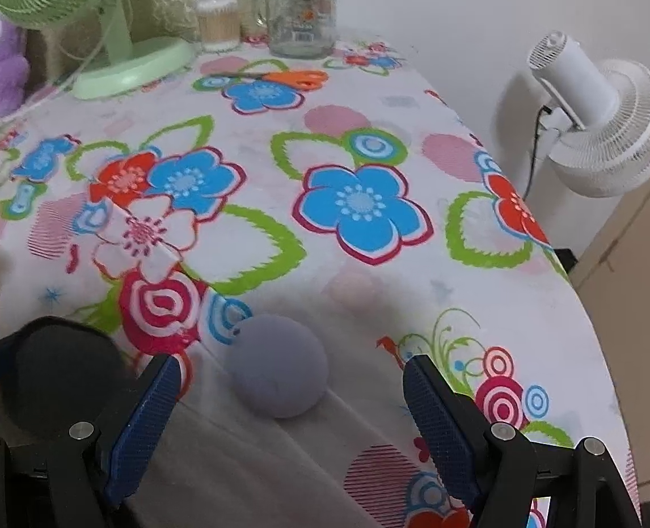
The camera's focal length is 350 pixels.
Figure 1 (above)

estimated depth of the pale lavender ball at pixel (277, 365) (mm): 140
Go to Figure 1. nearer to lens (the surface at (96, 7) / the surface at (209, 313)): surface at (209, 313)
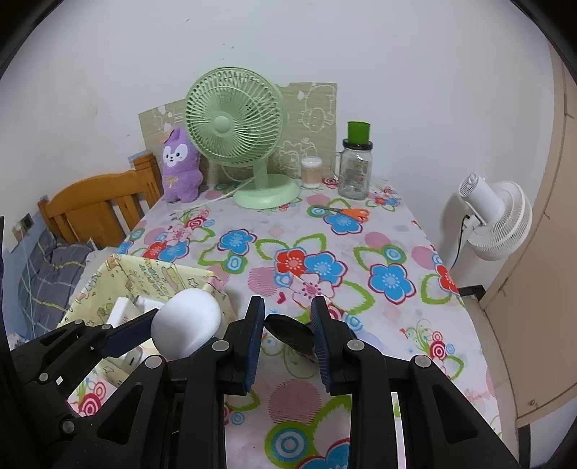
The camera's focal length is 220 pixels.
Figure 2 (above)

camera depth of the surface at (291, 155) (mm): 599
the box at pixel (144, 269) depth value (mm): 252
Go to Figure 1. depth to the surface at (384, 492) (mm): 111
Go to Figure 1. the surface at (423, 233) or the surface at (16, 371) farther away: surface at (423, 233)
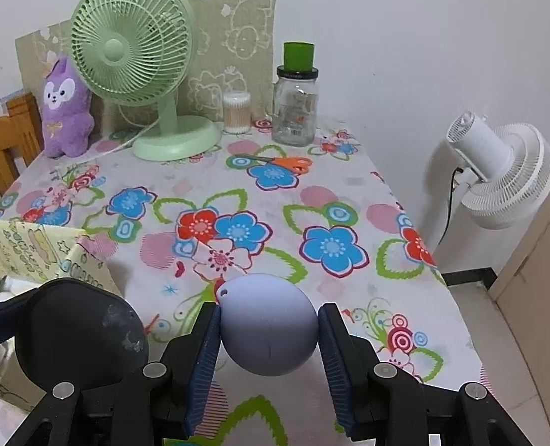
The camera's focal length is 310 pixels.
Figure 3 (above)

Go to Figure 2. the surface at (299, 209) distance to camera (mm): 498
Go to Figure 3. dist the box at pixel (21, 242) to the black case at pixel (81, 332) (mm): 217
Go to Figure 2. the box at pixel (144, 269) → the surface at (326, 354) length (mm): 270
